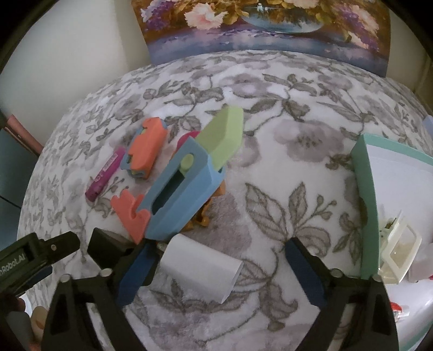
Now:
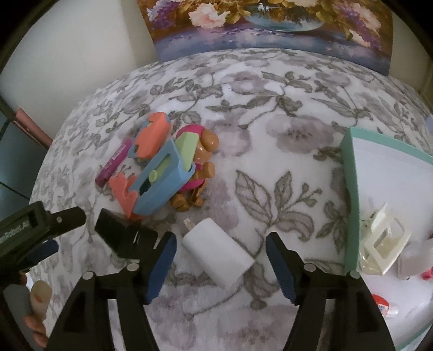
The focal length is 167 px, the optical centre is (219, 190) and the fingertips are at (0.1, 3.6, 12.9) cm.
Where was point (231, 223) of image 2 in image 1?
[243, 243]
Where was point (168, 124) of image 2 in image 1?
[165, 131]
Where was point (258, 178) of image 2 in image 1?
[270, 192]
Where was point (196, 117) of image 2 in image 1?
[196, 123]
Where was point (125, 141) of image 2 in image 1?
[117, 149]
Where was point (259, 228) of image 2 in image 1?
[275, 247]
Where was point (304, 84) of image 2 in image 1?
[308, 88]
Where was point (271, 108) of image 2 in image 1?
[277, 113]
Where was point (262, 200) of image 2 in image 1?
[276, 216]
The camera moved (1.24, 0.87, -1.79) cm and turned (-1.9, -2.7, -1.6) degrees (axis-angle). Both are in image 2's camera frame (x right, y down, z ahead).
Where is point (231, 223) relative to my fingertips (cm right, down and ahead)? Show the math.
Same point in image 1: (243, 243)
Lens distortion: small
With the camera's turn undone = (243, 243) rotated by (1.9, 2.7, 1.6) degrees = (249, 238)
Shift in x = 249 - 231 = 18 px
Pixels from centre = 249 - 219 = 30 px
Depth = (focal length * move right - pixels from centre * move ahead) / shift = (167 * 1.24 - 30 * (-1.79)) / 18 = (207.08 - (-53.7)) / 18 = 260.78 / 18 = 14.5 cm
Right of the camera = (x - centre x) * depth / focal length = (231 - 219) * 14.5 / 167 = 1.0 cm
Down from the camera = (y - centre y) * depth / focal length = (223 - 190) * 14.5 / 167 = 2.9 cm
Offset = (right, down, depth) - fingertips = (1.0, 2.9, 14.5) - (0.1, 3.6, 12.9) = (0.9, -0.7, 1.6) cm
Between the fingers? no
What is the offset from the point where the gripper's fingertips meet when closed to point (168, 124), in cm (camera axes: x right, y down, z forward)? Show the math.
Same point in image 1: (165, 131)
Lens distortion: small
With the camera's turn undone = (165, 131) rotated by (1.9, 2.7, 1.6) degrees = (175, 124)
Shift in x = 175 - 168 = 7 px, too small to triangulate
Depth by eye ≈ 19.1 cm
Right of the camera ≈ -6.4 cm
Down from the camera ≈ -8.3 cm
Offset = (right, down, depth) - fingertips = (-6.4, -8.3, 19.1) - (0.1, 3.6, 12.9) = (-6.5, -11.9, 6.2) cm
Between the fingers? no
